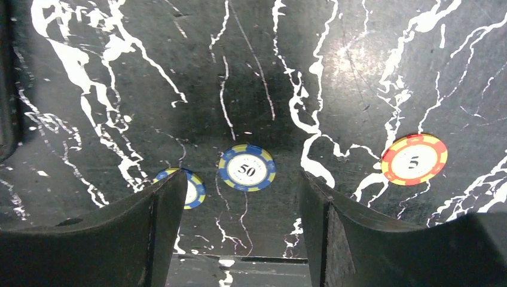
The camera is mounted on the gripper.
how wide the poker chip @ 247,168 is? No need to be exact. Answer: 4 centimetres
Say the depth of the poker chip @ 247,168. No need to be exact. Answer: 18 centimetres
